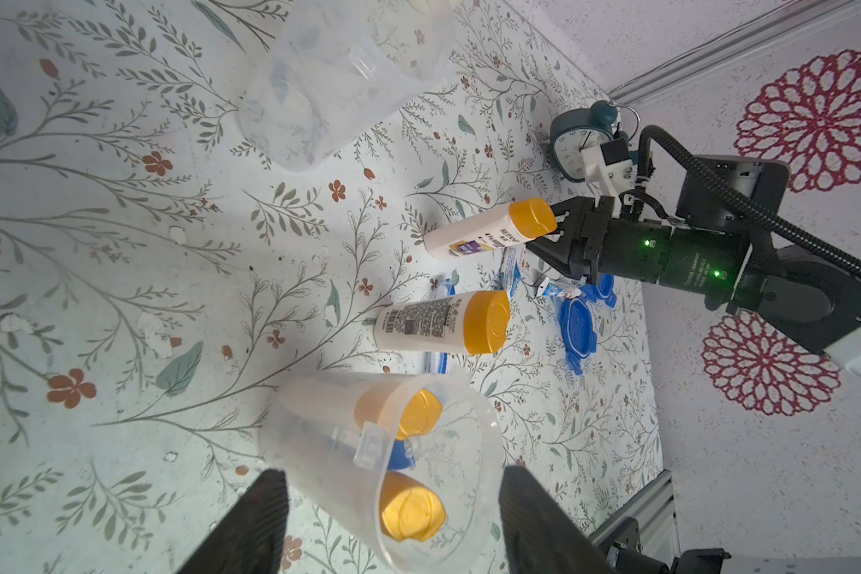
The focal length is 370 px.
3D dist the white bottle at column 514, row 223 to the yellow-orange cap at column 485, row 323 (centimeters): 10
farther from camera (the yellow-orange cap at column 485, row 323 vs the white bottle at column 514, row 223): white bottle
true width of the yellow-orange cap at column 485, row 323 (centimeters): 3
